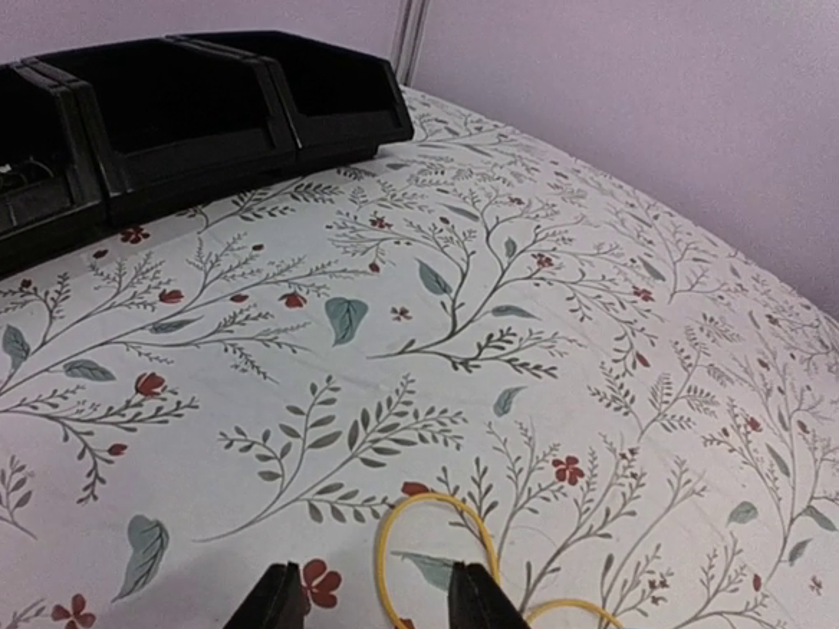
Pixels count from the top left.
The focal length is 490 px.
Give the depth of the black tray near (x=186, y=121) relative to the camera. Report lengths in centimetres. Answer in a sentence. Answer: It's 32.6 cm away.
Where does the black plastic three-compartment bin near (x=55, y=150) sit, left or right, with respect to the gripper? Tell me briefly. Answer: Left, that's it.
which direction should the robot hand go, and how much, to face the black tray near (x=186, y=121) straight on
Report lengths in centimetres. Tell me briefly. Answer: Just 14.3 cm to the left and 9.3 cm up.
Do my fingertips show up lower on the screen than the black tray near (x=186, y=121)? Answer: Yes.
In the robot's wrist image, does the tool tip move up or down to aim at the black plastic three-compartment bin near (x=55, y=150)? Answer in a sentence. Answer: Shift up, then it points at the black plastic three-compartment bin near (x=55, y=150).
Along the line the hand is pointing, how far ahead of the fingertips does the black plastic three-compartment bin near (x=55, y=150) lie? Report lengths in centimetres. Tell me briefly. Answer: 15.8 cm or so.
